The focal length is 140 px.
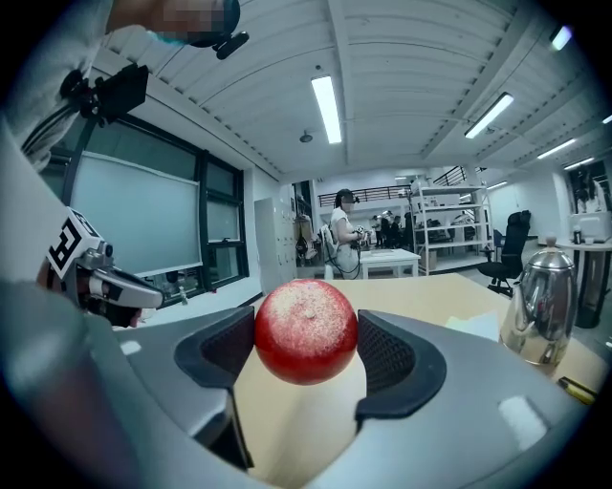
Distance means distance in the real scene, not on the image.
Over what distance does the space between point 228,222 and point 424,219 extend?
12.220 feet

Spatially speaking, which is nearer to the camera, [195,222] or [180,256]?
[180,256]

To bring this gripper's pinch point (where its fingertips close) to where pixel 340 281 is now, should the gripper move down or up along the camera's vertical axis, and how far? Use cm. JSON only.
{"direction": "down", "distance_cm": 18.7}

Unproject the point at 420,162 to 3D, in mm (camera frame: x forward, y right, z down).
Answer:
(2732, 2778, -1907)

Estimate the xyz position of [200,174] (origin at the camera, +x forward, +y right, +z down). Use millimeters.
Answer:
(1796, -1624, -1015)

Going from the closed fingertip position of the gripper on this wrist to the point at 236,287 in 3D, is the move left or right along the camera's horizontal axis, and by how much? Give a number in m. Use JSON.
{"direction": "left", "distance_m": 1.094}

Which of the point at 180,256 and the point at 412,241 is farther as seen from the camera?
the point at 412,241

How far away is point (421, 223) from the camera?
276.3 cm

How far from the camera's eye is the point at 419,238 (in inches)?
112.67

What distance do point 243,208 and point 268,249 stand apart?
969 mm

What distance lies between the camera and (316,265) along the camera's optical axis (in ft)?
12.851

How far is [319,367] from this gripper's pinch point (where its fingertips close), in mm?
46

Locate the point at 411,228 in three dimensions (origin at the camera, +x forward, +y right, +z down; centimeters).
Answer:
(306.5, 256.4, -29.0)

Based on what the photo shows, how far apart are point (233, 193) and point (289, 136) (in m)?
1.526

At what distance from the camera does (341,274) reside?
154.2 cm

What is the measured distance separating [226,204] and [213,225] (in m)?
0.483

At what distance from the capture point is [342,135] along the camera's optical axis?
221.3cm

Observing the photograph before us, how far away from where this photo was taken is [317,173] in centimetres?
342.5

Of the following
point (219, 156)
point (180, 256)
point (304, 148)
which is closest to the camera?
point (180, 256)

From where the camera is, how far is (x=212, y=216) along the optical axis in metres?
2.094

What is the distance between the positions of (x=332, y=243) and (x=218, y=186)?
2.250m

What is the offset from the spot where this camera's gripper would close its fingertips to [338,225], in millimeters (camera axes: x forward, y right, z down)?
(1372, 334, -207)

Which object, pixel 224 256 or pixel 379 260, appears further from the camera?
pixel 224 256

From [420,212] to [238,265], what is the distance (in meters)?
3.968

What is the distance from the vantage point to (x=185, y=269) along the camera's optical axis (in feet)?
5.378

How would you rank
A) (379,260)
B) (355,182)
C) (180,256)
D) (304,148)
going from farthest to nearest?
(355,182)
(304,148)
(180,256)
(379,260)

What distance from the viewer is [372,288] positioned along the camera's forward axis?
2.047 feet
